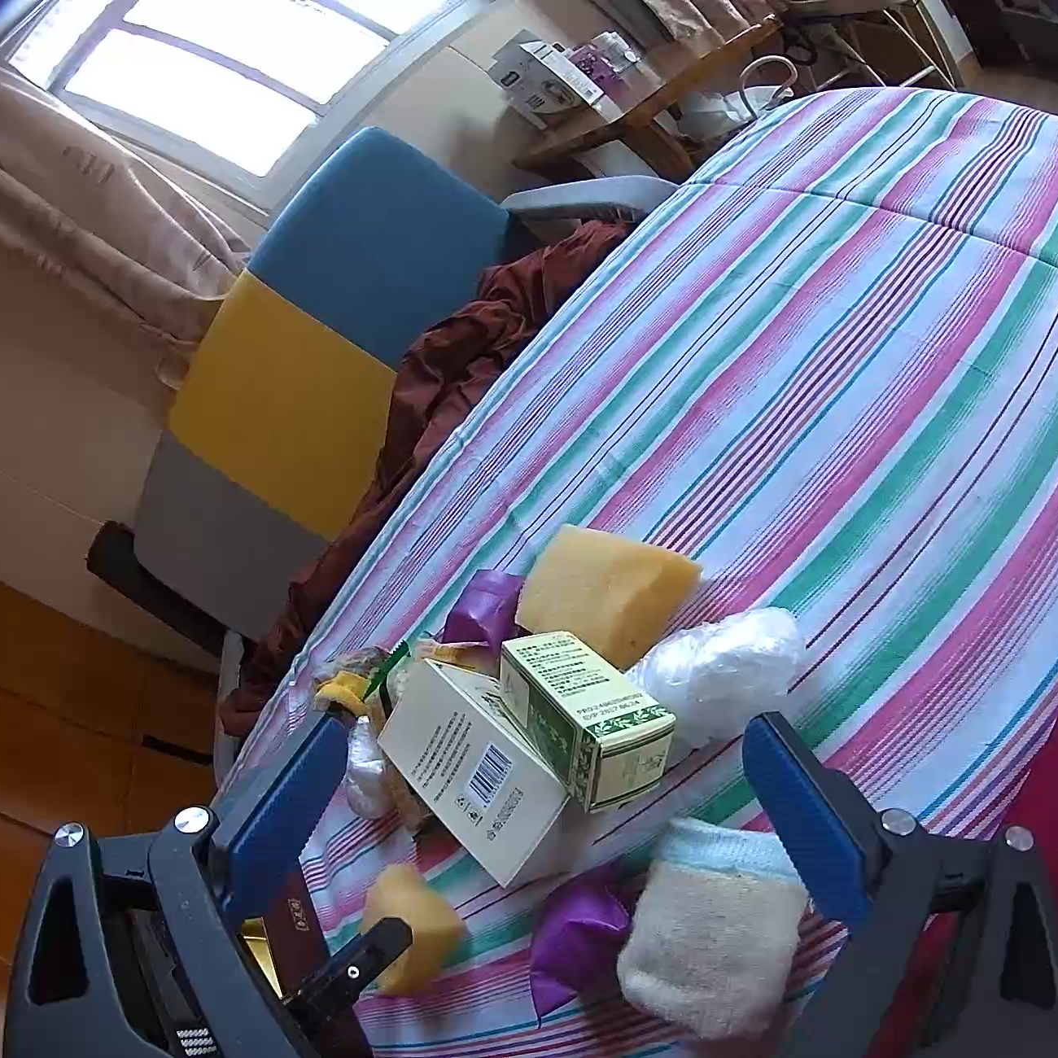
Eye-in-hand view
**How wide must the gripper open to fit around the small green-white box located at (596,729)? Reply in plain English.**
Just about 0.039 meters.

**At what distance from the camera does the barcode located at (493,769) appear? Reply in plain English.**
0.176 meters or so.

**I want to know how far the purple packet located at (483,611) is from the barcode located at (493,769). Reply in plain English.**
0.103 meters or so.

